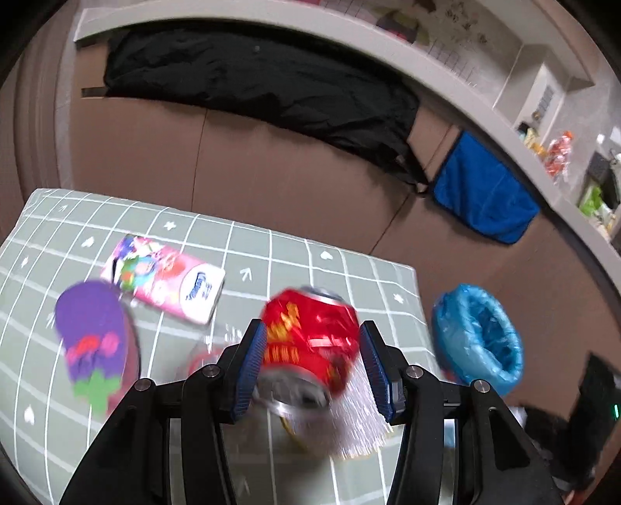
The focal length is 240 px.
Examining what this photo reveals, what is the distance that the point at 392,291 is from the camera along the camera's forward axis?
0.990 feet

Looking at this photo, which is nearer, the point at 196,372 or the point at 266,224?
the point at 196,372

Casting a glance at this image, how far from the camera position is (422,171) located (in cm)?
38.3

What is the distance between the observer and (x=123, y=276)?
0.153 m

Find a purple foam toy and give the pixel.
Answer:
(93, 338)

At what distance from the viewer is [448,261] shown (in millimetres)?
549

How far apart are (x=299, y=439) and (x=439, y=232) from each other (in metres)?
0.511

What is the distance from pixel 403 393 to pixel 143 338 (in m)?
0.189

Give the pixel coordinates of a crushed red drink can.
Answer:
(311,343)

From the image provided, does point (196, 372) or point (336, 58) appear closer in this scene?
point (196, 372)

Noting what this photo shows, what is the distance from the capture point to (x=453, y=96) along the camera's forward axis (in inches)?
11.19

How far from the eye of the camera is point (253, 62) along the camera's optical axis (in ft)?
0.937

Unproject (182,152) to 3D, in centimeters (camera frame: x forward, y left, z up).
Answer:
(41.0, 26.9, 23.0)

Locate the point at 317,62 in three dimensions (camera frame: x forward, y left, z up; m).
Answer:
(0.291, -0.011, 0.330)

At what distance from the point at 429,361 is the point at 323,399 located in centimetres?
18.3

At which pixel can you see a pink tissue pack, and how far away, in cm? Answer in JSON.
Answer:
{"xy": [167, 279], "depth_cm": 17.1}

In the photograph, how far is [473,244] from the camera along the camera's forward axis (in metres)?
0.509

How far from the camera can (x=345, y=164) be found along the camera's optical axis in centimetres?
41.9

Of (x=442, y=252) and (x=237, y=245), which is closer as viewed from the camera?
(x=237, y=245)

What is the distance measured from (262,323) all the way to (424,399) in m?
0.081
